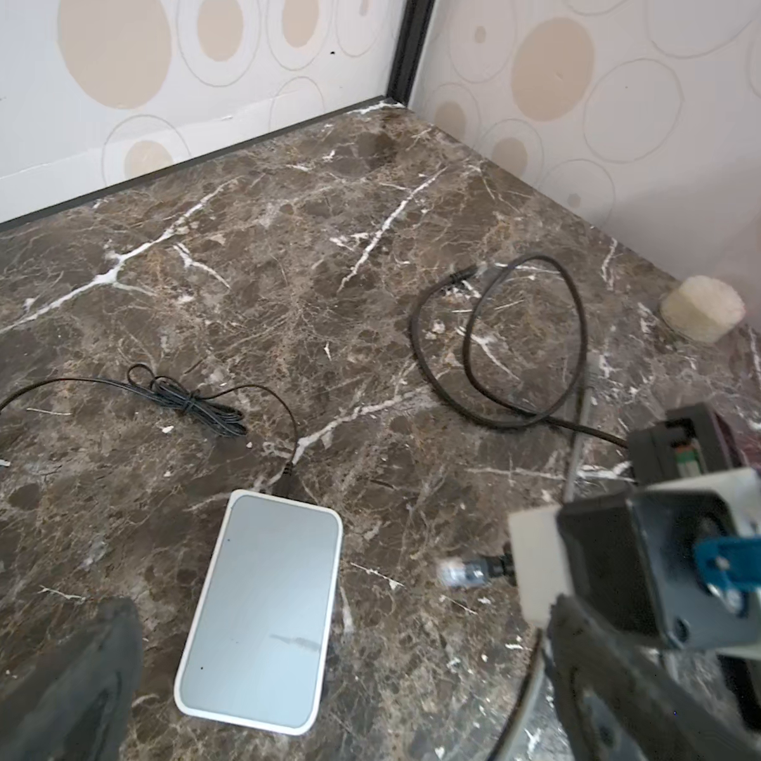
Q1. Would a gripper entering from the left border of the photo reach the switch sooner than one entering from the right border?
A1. Yes

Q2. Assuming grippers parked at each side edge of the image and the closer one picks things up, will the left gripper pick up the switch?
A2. Yes

